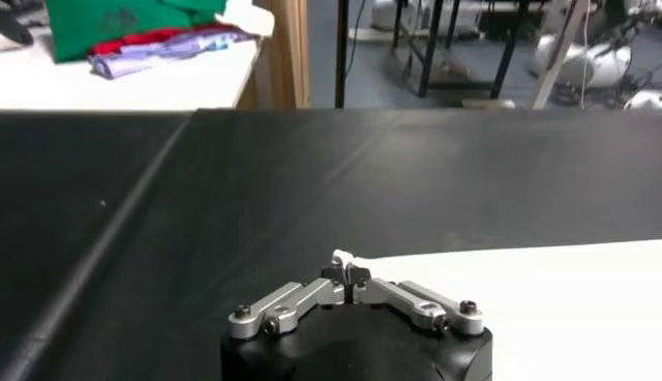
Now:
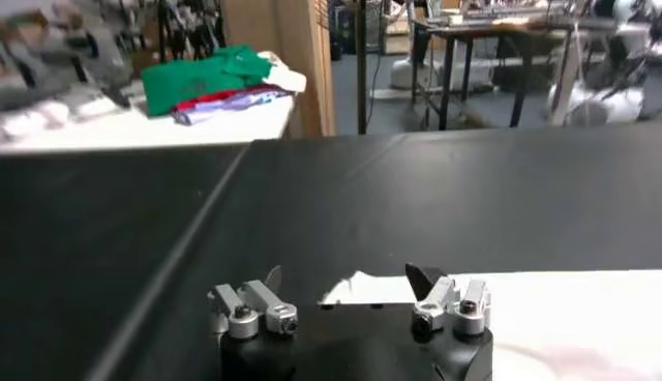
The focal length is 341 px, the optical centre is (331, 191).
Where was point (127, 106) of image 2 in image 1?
[28, 39]
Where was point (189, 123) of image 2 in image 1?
[110, 76]
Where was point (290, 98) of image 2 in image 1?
[253, 44]
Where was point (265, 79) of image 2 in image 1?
[219, 15]
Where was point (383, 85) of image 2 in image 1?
[364, 24]
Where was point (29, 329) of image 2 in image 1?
out of view
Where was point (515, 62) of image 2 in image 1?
[506, 7]
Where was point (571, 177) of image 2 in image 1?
[631, 195]
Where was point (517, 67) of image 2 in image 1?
[508, 14]
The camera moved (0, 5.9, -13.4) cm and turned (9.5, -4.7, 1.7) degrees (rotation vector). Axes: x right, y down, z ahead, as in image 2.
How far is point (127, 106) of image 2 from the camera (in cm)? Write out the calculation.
In image 1: (28, 39)
Lens distortion: small
Without the rotation = (28, 39) rotated by (-9.5, 4.7, -1.7) degrees = (86, 117)
Shift in x = 86 − 127 = -41 px
Pixels from centre = 86 − 331 = -245 px
Depth = (focal length × move right − pixels from centre × move ahead) / shift = (341 × 0 − (-245) × (-13.4)) / (-41) = (0 − 3283) / (-41) = -3283 / (-41) = 80.1 cm
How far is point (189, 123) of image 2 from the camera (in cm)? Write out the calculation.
In image 1: (110, 76)
Lens distortion: small
Without the rotation = (110, 76) rotated by (-9.5, 4.7, -1.7) degrees = (153, 146)
Shift in x = 153 − 189 = -36 px
Pixels from centre = 153 − 331 = -178 px
Depth = (focal length × move right − pixels from centre × move ahead) / shift = (341 × 0 − (-178) × (-13.4)) / (-36) = (0 − 2385.2) / (-36) = -2385.2 / (-36) = 66.3 cm
